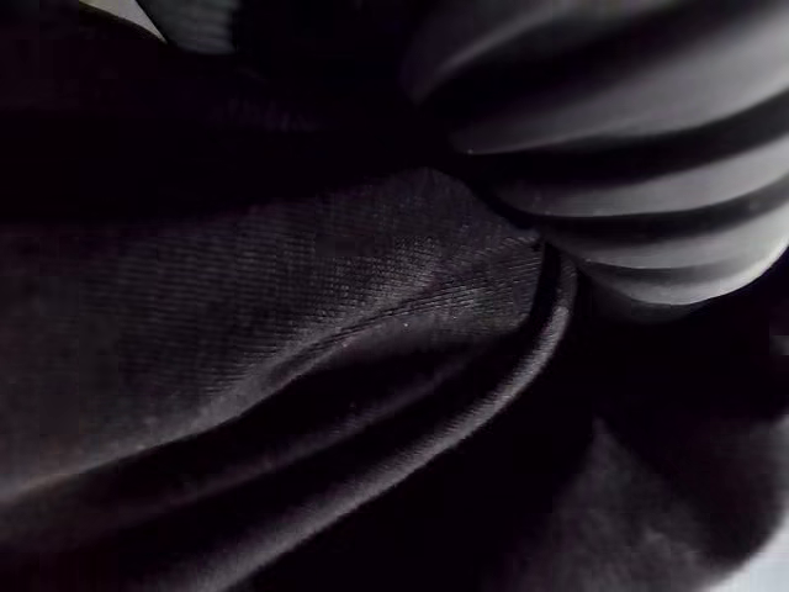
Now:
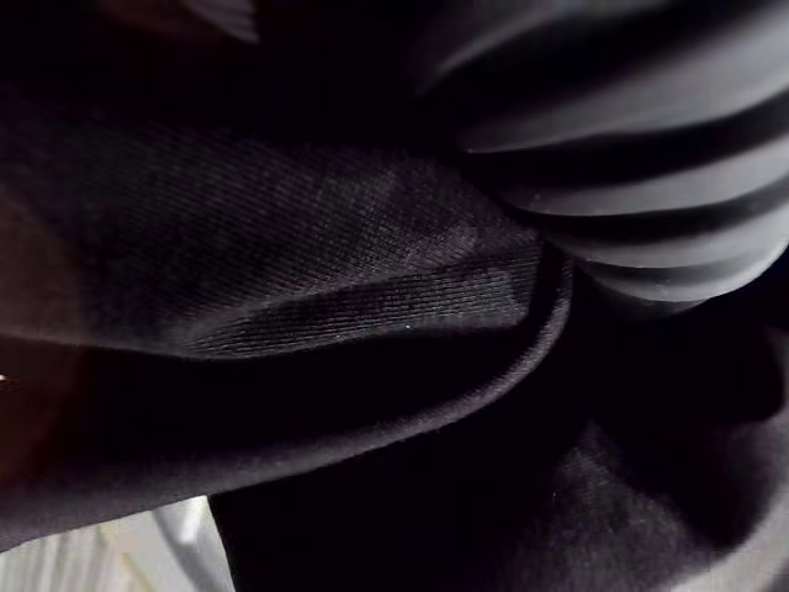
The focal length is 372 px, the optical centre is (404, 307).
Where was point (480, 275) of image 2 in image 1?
on the gripper
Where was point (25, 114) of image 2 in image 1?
on the gripper
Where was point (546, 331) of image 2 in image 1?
on the gripper
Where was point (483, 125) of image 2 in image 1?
on the gripper
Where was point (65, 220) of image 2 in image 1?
on the gripper
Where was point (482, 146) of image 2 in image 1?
on the gripper
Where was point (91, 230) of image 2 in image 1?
on the gripper
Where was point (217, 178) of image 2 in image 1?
on the gripper
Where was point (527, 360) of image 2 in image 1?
on the gripper
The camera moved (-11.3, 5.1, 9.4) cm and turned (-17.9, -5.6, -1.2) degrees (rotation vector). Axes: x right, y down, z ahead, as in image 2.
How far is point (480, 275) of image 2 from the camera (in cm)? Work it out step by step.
Same point in image 1: it moves with the camera, so can't triangulate
Depth by eye ~ 6.8 cm
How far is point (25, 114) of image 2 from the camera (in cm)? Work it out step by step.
Same point in image 1: it moves with the camera, so can't triangulate
Depth by eye ~ 4.0 cm
